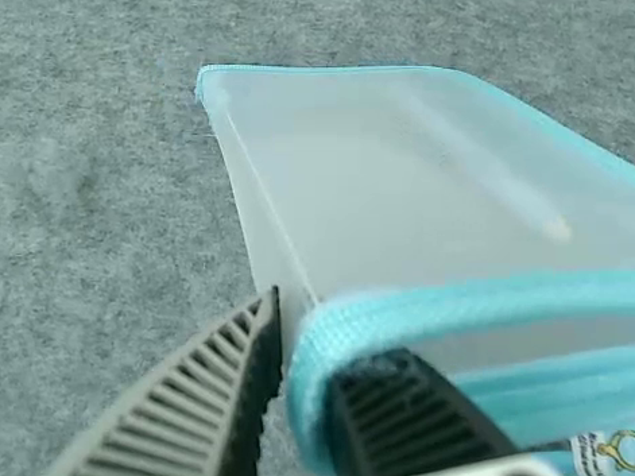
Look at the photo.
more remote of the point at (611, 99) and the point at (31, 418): the point at (611, 99)
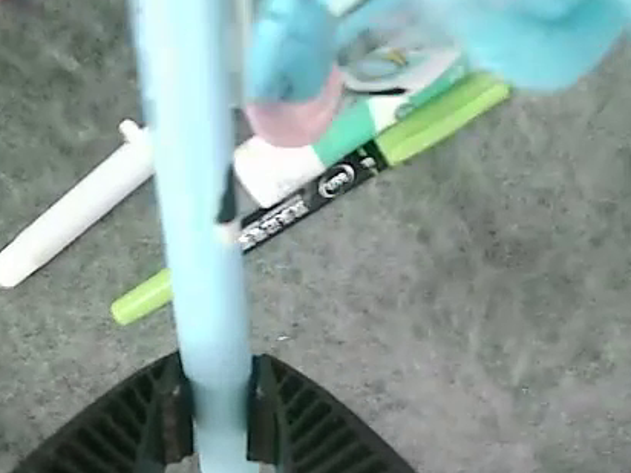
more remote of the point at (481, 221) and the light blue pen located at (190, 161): the point at (481, 221)
